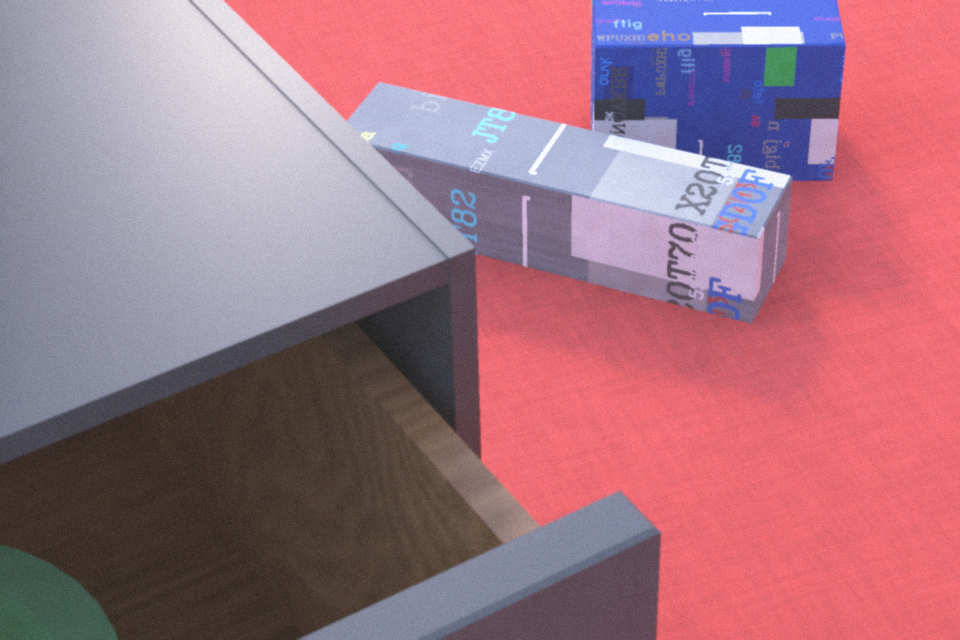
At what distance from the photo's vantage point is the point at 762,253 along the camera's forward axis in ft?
2.81

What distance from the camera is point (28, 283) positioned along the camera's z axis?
1.331 feet

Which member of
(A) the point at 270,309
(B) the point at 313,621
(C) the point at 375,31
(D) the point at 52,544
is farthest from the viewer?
(C) the point at 375,31

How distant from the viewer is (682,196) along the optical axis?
2.833ft

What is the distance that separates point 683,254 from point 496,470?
0.399 ft

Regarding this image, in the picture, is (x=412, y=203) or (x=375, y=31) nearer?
(x=412, y=203)

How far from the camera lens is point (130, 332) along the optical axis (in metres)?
0.39

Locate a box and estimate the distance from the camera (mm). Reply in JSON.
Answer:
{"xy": [722, 79], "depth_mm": 909}

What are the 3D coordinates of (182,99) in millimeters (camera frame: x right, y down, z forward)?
(-61, -45, 451)

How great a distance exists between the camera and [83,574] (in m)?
0.55

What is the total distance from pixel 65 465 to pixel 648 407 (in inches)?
12.02

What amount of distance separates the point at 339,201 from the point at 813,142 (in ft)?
1.76

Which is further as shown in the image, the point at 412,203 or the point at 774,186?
the point at 774,186

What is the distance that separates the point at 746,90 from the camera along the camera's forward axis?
2.994 ft

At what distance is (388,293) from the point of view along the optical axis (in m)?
0.41

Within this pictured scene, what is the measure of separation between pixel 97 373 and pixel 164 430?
0.641 feet

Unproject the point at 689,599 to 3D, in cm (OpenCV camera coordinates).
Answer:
(7.2, 9.7, 75.9)

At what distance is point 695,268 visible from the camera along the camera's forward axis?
2.836 ft
